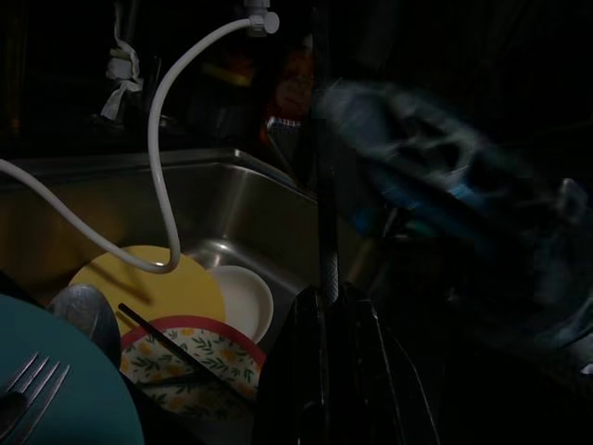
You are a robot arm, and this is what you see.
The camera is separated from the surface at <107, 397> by 0.170 meters.
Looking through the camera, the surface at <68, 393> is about 0.167 meters away.
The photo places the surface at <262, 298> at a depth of 0.568 meters.
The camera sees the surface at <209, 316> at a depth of 0.529 meters.
